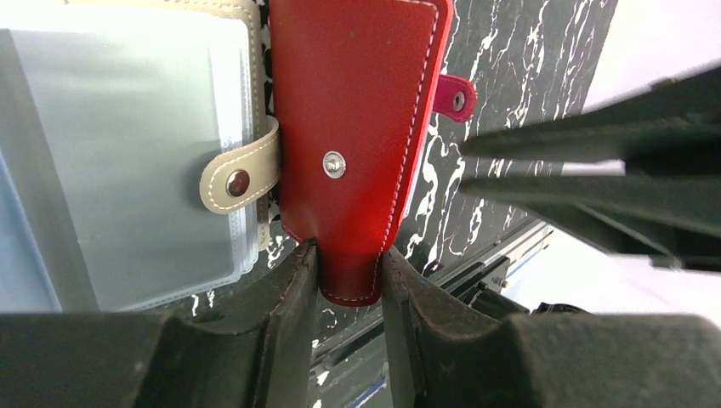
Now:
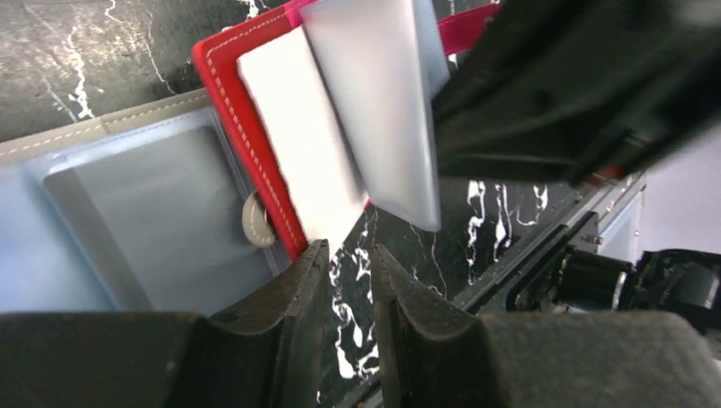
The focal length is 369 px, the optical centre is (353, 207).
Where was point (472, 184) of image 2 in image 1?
[424, 201]
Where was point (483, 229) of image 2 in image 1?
[419, 247]
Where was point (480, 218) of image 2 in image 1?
[420, 237]
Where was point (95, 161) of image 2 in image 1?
[44, 30]
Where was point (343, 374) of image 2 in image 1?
hidden
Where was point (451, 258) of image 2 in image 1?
hidden
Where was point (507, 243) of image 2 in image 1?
[434, 267]
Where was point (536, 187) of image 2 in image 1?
[472, 221]
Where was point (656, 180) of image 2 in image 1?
[556, 244]
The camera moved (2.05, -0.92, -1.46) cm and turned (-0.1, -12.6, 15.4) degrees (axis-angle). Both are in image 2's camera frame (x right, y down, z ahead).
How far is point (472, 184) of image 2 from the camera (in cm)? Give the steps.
Match in image 1: (424, 201)
Lens distortion: small
Without the rotation = (424, 201) rotated by (0.1, 12.6, -15.4) degrees = (508, 169)
Shift in x = 508 - 472 = 36 px
Pixels from centre = 508 - 353 = 155 px
Depth = (focal length × move right - pixels from centre × move ahead) / shift = (369 × 2.05 - 155 × (-1.46)) / 36 = (756.45 - (-226.3)) / 36 = 982.75 / 36 = 27.3 cm
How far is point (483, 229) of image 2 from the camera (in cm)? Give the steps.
Match in image 1: (419, 247)
Lens distortion: small
Without the rotation = (419, 247) rotated by (0.1, 12.6, -15.4) degrees = (516, 217)
Shift in x = 516 - 483 = 33 px
Pixels from centre = 516 - 353 = 163 px
Depth = (focal length × move right - pixels from centre × move ahead) / shift = (369 × 2.05 - 163 × (-1.46)) / 33 = (756.45 - (-237.98)) / 33 = 994.43 / 33 = 30.1 cm
